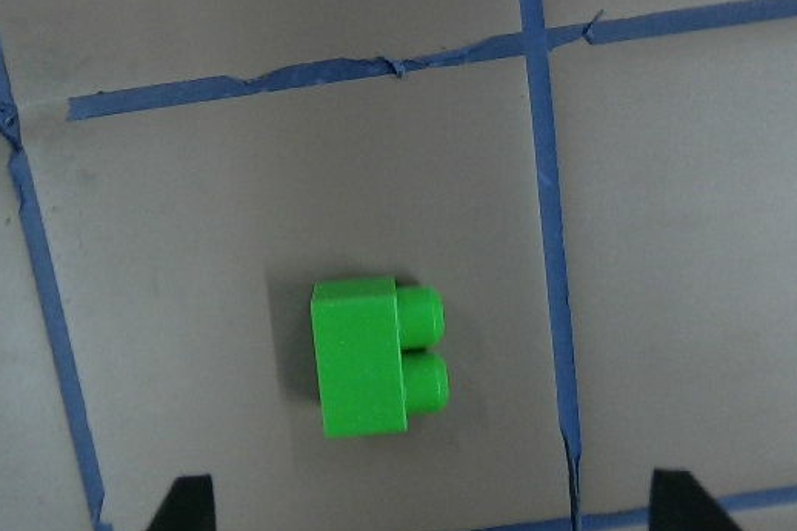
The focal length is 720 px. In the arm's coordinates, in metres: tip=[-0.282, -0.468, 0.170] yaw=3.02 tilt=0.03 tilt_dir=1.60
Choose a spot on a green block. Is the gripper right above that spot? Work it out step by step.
Green block: at (374, 327)
Spot straight below the gripper: (401, 312)
Offset right in the image ≈ -0.012 m
Offset up in the image ≈ -0.004 m
Image right, in the arm's axes = (cos(yaw), sin(yaw)) = (cos(3.02), sin(3.02)) = (-0.993, 0.121)
Image up, in the arm's axes = (-sin(yaw), cos(yaw)) = (-0.121, -0.993)
Move = offset right × image right + offset up × image up = -0.012 × (-0.993, 0.121) + (-0.004) × (-0.121, -0.993) = (0.012, 0.003) m
New position = tip + move = (-0.282, -0.468) + (0.012, 0.003) = (-0.270, -0.465) m
Distance to move = √(0.012² + 0.003²) = 0.012 m
Lined up (within 0.02 m)? 0.012 < 0.02, so yes
